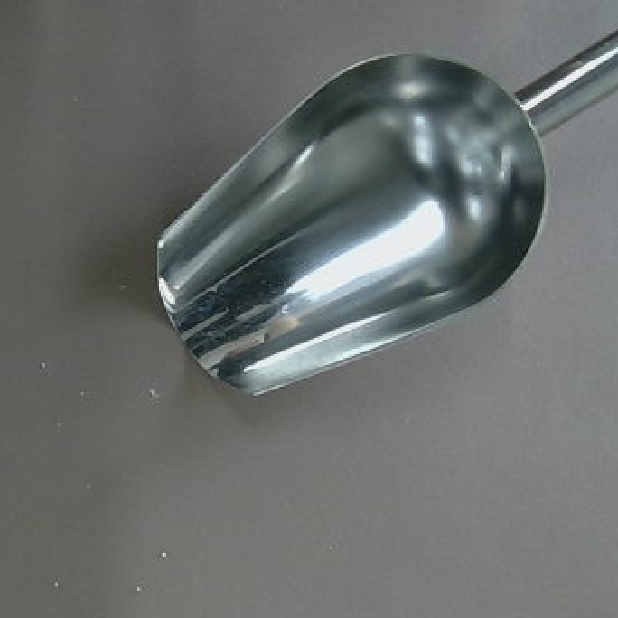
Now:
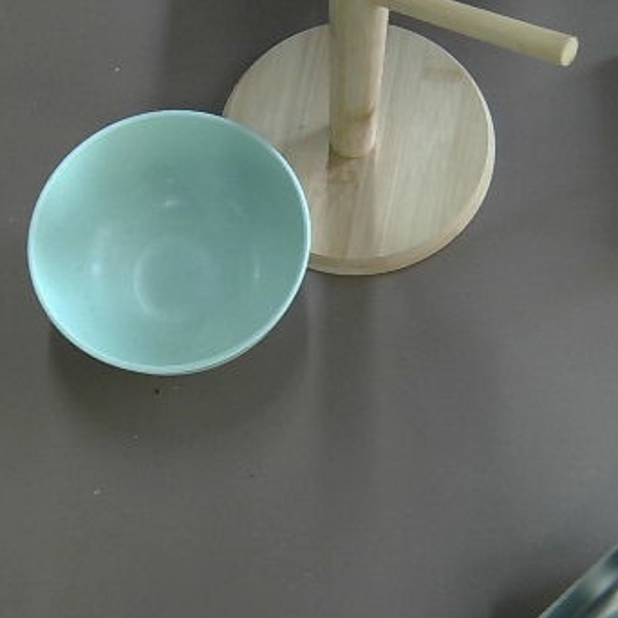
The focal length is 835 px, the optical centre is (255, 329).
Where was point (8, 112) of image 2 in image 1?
out of view
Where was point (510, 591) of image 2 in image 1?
[189, 187]
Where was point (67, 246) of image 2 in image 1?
out of view
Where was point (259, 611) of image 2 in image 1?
out of view
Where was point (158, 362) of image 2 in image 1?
out of view
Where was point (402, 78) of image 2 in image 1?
out of view
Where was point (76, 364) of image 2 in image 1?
out of view
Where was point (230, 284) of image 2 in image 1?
out of view
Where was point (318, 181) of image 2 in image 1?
out of view
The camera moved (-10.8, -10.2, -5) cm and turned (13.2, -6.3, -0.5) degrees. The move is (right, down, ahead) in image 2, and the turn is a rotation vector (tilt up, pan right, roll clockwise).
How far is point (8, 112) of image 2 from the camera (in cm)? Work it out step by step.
Match in image 1: out of view, so can't triangulate
Depth by eye ≈ 48.4 cm
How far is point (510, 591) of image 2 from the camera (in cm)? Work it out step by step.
Match in image 1: (189, 187)
Lens distortion: small
Corrected for the turn = (189, 187) rotated by (-13.2, 6.3, 0.5) degrees = (282, 381)
Shift in x = 282 - 510 = -228 px
Pixels from centre = 282 - 255 = 27 px
Depth = (focal length · move right - pixels from centre · move ahead) / shift = (835 · (-10.8) - 27 · (-5)) / (-228) = (-9018 - (-135)) / (-228) = -8883 / (-228) = 39.0 cm
